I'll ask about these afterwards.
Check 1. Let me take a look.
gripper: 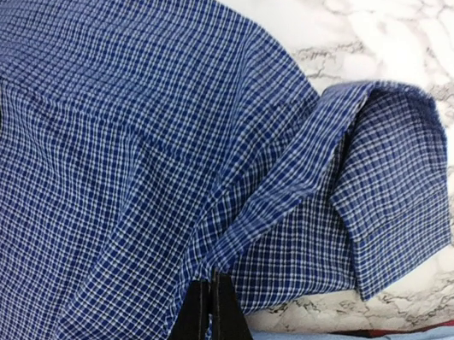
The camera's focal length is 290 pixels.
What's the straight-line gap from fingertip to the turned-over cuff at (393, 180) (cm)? 15.6
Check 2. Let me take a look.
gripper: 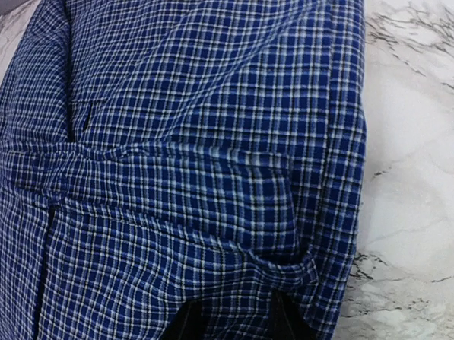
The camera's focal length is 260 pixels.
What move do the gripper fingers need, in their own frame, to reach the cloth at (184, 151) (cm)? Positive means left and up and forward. [2.0, 5.1, 4.1]
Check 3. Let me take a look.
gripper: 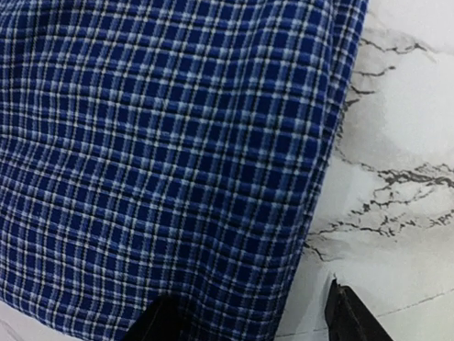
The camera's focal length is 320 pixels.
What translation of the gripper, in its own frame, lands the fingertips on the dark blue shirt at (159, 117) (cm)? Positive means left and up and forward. [2.8, 5.4, 3.3]
